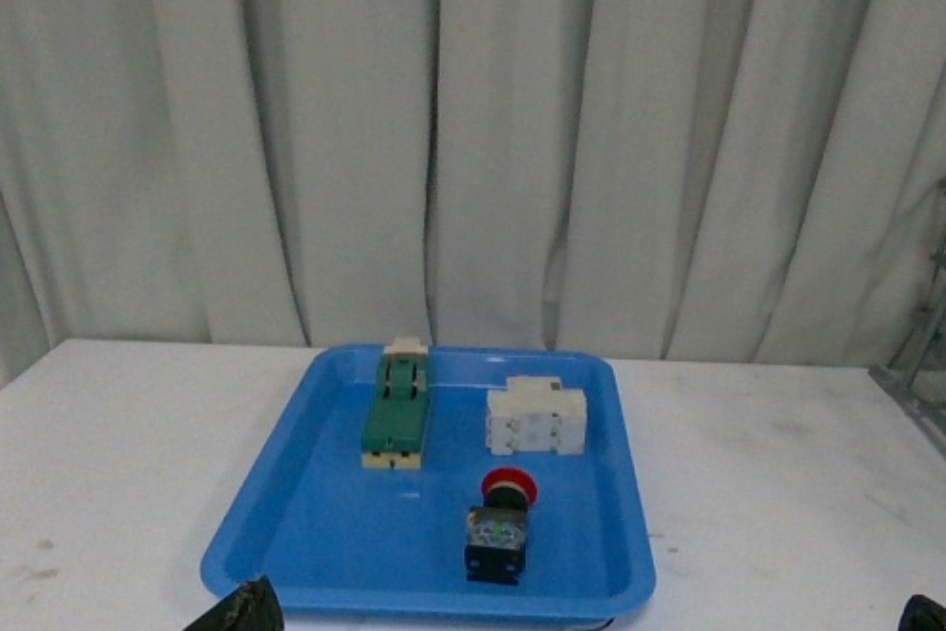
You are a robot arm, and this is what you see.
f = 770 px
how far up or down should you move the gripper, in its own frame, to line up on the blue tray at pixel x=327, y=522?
245 millimetres down
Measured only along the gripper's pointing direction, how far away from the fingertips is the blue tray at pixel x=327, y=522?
~339 millimetres
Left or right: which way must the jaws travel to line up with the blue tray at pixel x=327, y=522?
left
